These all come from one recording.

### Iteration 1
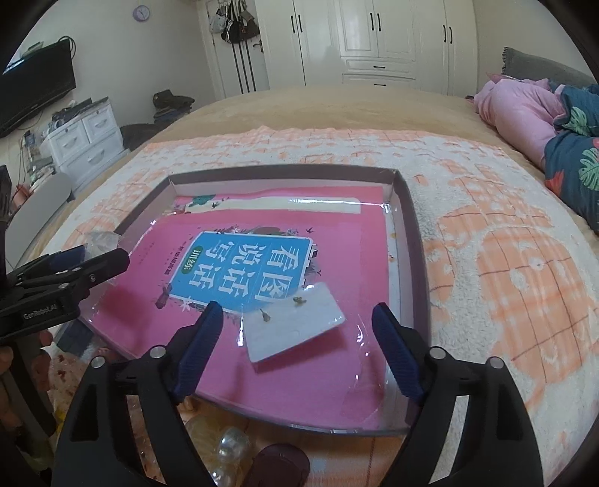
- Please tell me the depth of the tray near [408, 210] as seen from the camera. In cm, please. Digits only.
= 17.4

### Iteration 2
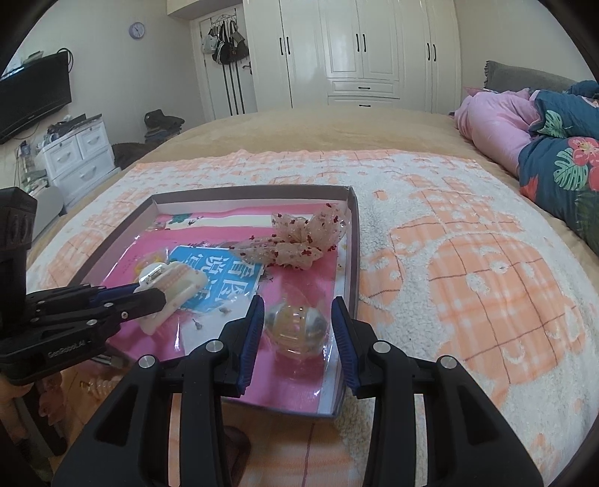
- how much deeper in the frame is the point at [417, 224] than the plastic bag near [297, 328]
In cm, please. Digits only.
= 11.8
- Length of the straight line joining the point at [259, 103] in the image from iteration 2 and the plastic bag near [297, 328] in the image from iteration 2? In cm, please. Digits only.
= 267.4
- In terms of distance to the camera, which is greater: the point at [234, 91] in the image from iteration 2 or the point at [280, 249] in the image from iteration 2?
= point at [234, 91] in the image from iteration 2
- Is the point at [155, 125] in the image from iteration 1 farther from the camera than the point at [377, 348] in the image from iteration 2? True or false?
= true
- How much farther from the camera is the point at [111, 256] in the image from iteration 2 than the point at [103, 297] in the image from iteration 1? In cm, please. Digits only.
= 4.9
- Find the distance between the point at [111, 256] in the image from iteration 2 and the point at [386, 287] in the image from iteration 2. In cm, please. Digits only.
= 32.8
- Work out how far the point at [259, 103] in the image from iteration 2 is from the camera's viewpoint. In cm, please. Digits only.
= 219.5
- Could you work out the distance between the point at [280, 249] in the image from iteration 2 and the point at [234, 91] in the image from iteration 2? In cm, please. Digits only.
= 325.1
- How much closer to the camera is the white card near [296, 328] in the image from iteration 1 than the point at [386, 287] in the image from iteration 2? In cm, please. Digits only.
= 4.4
